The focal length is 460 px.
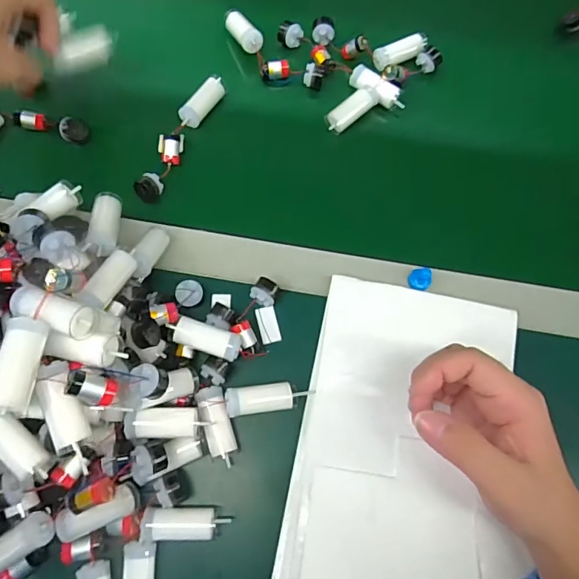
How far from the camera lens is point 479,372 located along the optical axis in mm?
283

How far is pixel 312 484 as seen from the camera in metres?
0.34

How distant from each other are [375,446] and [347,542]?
2.70 inches

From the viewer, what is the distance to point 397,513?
1.090 feet

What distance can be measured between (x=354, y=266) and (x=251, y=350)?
112mm

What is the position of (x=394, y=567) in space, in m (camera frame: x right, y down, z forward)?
(0.074, 0.195, 0.323)

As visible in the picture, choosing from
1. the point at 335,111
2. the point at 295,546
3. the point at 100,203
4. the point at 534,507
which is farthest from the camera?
the point at 335,111

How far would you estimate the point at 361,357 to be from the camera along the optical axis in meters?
0.37

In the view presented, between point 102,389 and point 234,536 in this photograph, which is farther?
point 234,536

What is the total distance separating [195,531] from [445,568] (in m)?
0.18

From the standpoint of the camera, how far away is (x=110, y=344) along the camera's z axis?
0.28 meters

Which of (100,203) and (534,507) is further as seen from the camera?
(100,203)

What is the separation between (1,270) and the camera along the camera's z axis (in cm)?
27.8

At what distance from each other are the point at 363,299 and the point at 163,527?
220 millimetres

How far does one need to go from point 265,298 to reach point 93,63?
271 millimetres

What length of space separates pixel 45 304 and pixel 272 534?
0.711 ft

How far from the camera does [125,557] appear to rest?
1.005 feet

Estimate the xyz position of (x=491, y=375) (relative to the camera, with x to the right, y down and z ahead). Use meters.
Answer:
(0.124, 0.053, 0.282)

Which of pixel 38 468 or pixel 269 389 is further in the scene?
pixel 269 389

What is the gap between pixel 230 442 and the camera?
333mm

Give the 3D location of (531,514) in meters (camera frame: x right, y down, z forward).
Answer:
(0.136, 0.127, 0.259)

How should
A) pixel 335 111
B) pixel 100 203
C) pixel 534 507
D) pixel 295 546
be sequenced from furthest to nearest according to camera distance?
1. pixel 335 111
2. pixel 100 203
3. pixel 295 546
4. pixel 534 507

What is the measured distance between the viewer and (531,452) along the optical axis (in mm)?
266
